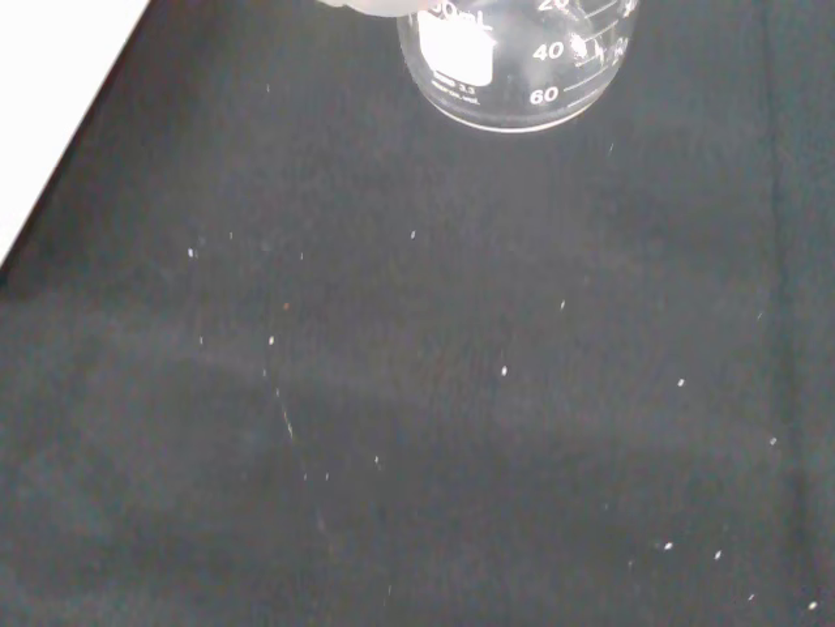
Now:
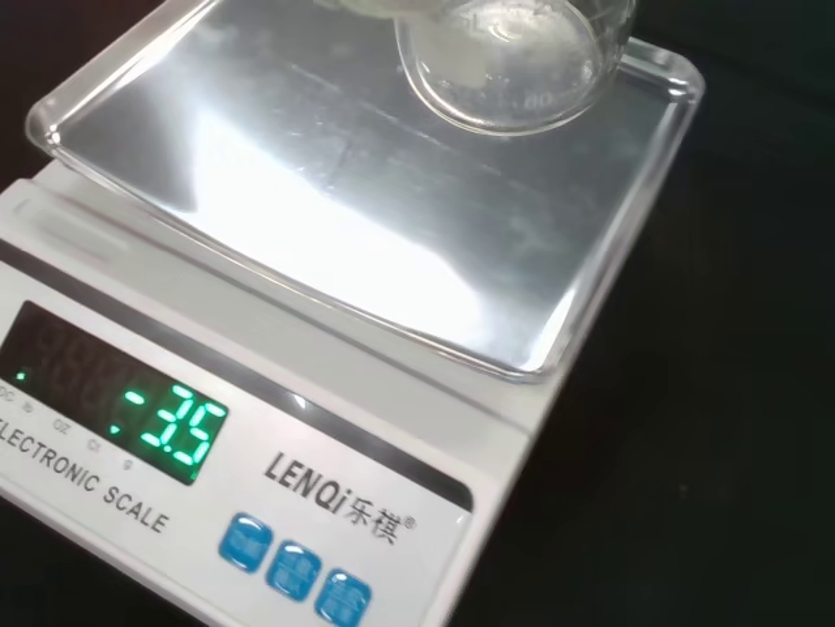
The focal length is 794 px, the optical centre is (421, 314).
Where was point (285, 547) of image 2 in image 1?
out of view
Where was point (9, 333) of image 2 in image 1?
out of view
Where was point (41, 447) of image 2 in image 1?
out of view
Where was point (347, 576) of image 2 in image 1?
out of view
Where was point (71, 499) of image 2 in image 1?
out of view
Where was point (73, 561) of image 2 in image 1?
out of view
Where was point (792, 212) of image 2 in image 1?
out of view
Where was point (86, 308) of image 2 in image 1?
out of view
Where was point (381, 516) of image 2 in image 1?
out of view
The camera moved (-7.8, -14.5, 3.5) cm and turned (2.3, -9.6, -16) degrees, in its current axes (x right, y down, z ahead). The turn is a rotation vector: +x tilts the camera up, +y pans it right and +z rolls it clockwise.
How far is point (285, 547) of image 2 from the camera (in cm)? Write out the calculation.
Same point in image 1: out of view, so can't triangulate
Depth by eye ~ 22.6 cm
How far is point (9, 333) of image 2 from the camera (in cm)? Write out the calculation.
Same point in image 1: out of view, so can't triangulate
Depth by eye ~ 25.1 cm
